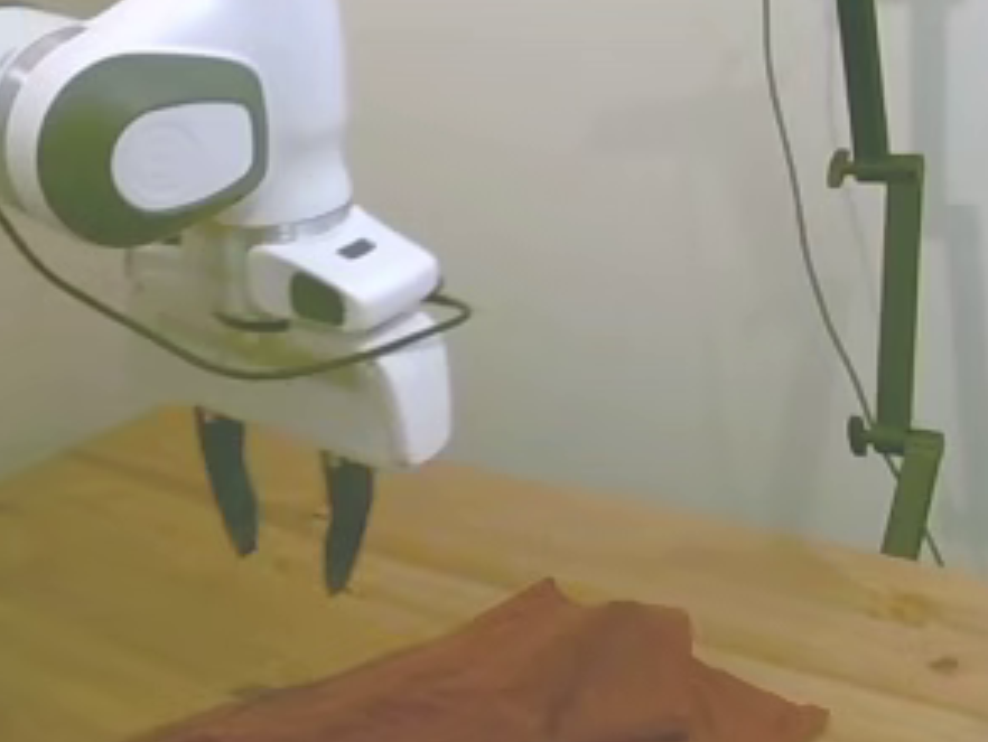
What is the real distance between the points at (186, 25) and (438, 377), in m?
0.21
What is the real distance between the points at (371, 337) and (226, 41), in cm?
15.2
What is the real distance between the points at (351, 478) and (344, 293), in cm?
12.2
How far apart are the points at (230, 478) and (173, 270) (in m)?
0.12
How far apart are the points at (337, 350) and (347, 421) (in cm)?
3.8
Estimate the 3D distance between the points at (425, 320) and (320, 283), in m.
0.06
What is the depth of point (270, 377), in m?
0.68
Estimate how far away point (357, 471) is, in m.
0.69
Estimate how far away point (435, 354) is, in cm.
64.0
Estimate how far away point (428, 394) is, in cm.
63.7
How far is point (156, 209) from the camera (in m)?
0.56
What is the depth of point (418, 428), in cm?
63.4
